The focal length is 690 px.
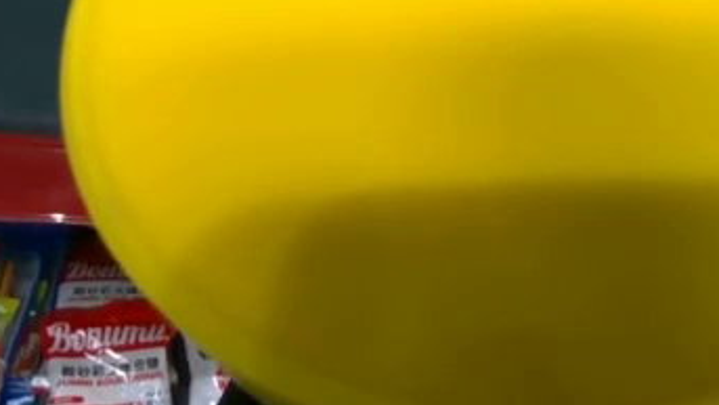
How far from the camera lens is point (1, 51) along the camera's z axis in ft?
1.193

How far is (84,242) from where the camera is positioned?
75.9 centimetres

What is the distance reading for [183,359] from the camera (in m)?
0.681

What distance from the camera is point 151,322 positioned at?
683 millimetres

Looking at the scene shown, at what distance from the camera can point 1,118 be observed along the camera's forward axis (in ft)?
1.076

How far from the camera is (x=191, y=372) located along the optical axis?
67.2 centimetres
